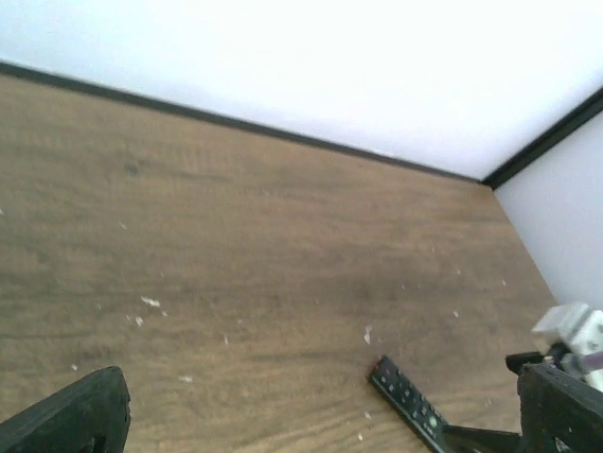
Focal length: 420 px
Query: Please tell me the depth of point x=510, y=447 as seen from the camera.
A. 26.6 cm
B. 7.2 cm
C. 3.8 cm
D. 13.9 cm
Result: A
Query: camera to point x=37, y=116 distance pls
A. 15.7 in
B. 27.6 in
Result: A
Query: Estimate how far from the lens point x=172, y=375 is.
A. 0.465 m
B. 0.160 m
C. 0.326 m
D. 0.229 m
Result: C
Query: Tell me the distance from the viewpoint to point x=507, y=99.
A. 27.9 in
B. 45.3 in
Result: A
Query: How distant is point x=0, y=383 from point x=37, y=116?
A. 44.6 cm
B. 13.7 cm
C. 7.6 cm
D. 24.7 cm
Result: D
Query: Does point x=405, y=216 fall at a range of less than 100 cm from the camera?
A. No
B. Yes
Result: B
